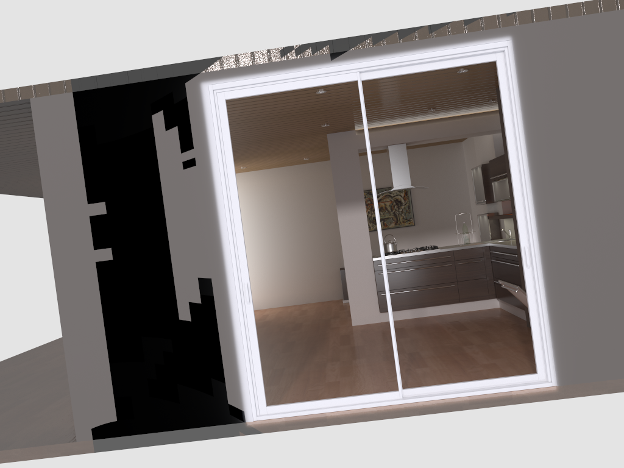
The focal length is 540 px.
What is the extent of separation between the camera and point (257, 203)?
10.5 m

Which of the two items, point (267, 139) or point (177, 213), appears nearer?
point (177, 213)

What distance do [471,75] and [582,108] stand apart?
5.09 feet

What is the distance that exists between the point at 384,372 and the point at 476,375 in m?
0.85

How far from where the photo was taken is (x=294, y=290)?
34.5ft

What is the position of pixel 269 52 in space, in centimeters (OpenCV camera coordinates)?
(-33, -138, 411)

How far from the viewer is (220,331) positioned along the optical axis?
13.6ft

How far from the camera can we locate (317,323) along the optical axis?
8.10 m

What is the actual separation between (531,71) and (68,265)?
381 cm

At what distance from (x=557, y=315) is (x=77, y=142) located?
3.88m

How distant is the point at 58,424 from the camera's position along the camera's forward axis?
4745 mm

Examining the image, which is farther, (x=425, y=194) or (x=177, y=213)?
(x=425, y=194)

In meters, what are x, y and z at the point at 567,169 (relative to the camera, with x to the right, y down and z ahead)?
(1.89, -0.48, 4.00)

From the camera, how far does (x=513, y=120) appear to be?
4063 millimetres

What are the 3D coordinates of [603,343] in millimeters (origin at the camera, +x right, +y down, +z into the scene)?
(2160, 810, 4004)

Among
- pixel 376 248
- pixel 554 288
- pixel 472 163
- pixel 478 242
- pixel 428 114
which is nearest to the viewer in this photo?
pixel 554 288

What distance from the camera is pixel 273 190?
414 inches

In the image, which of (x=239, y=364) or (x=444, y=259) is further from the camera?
(x=444, y=259)

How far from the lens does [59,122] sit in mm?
4191

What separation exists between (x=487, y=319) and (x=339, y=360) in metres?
2.23

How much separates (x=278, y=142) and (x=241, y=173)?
9.94 feet

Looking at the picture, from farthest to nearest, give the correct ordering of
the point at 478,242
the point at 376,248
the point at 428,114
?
the point at 376,248 > the point at 478,242 > the point at 428,114

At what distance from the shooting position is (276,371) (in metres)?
5.58
